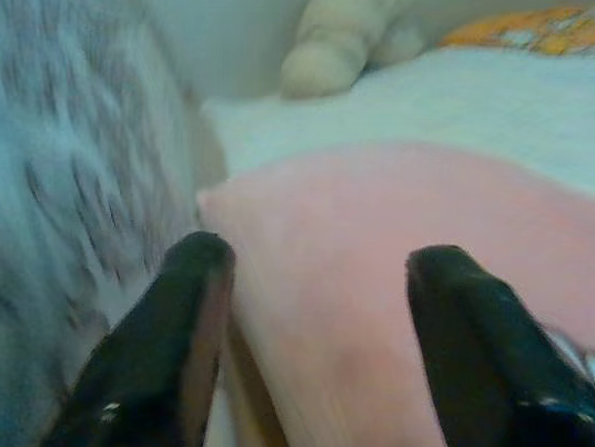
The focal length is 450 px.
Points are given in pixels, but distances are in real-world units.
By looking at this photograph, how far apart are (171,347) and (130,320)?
11 mm

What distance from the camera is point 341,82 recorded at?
992 mm

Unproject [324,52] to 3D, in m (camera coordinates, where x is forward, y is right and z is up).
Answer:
(0.982, 0.061, 0.375)

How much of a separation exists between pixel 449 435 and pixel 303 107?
898mm

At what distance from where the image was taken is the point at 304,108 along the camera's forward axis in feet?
3.03

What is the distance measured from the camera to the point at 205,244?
0.314 feet

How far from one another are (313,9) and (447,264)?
103.0cm

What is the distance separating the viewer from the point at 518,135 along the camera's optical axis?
65.6cm

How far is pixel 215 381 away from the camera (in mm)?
83

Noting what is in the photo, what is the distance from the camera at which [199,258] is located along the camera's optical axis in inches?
3.37

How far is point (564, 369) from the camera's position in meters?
0.06

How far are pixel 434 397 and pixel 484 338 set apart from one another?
24 millimetres

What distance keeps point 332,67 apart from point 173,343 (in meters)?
0.99

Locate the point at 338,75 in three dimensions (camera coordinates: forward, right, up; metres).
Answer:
(0.990, 0.091, 0.328)

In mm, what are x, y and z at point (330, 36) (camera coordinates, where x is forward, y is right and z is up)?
(998, 75, 419)

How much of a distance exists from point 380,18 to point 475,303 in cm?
110.5

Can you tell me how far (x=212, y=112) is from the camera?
38.98 inches

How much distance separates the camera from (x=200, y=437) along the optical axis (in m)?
0.07
